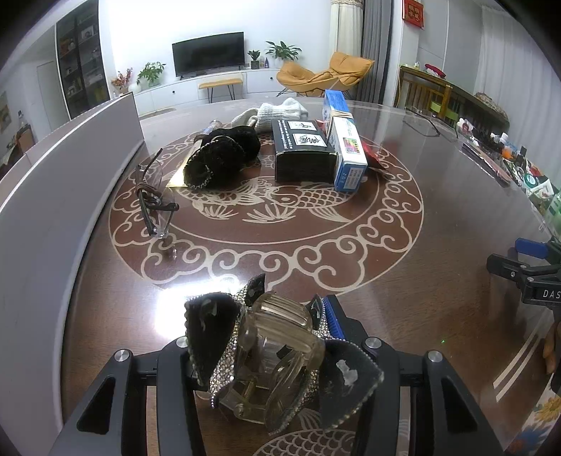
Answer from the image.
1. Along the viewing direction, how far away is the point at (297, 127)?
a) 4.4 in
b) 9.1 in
b
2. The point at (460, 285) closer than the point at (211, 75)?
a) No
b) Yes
b
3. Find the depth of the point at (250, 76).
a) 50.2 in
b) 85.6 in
b
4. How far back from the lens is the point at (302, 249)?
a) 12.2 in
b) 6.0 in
b
